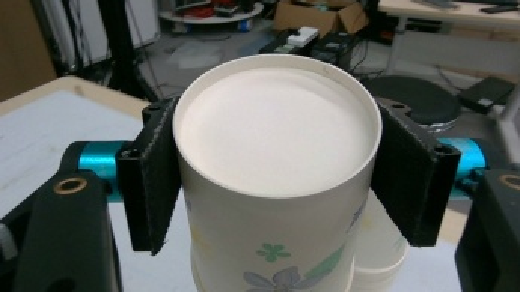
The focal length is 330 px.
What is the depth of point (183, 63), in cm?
232.7
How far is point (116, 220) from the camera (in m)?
0.388
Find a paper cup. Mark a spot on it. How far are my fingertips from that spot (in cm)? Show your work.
Where the fingertips would meet: at (273, 158), depth ≈ 11.2 cm
Paper cup: at (276, 116), depth ≈ 9.7 cm
Ahead = object depth - fingertip depth = 9.7 - 11.2 = -1.5 cm
Right of the fingertips ≈ 0.0 cm
Down from the fingertips ≈ -1.3 cm
Total distance = √(ahead² + right² + down²) = √((-1.5)² + 0.0² + (-1.3)²) = 2.0 cm
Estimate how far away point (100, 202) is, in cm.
6.5
